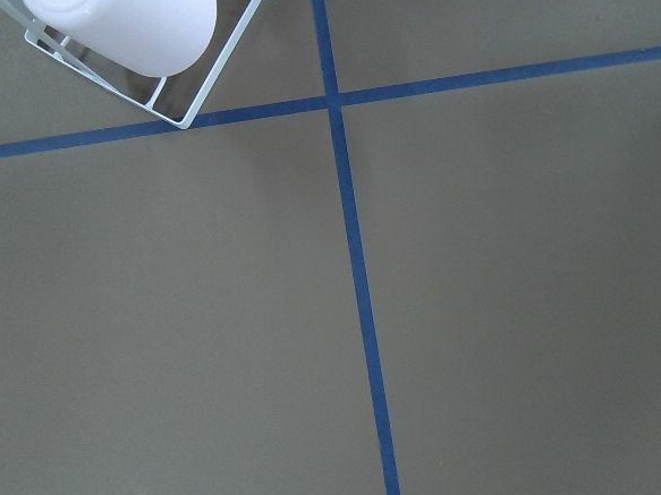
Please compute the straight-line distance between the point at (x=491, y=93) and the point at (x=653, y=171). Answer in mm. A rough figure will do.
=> ~133 millimetres
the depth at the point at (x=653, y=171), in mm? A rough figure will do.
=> ~386 millimetres
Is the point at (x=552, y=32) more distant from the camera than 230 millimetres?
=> yes
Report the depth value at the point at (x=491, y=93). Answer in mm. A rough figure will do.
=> ~388 millimetres
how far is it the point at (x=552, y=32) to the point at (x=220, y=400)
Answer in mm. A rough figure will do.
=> ~365 millimetres
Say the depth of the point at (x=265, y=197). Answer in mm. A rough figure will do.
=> ~387 millimetres
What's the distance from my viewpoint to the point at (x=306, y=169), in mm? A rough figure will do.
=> ~388 millimetres
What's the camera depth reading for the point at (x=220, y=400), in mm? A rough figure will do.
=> ~383 millimetres
